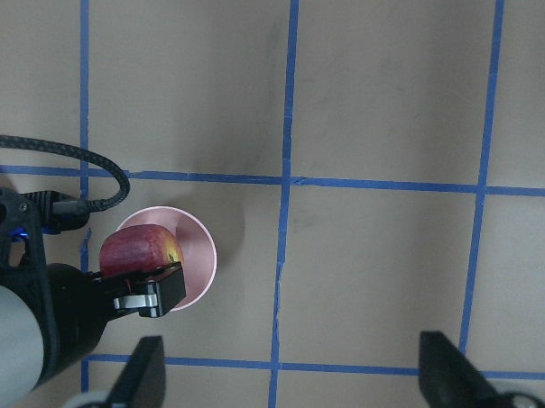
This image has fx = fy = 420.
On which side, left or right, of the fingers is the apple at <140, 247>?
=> Left, that's it.
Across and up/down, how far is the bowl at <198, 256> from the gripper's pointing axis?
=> Move the gripper 8.9 cm to the left and 5.6 cm down.
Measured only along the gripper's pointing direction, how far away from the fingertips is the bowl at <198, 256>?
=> 34.8 cm or so.
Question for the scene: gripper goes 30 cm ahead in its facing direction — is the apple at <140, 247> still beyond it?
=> no
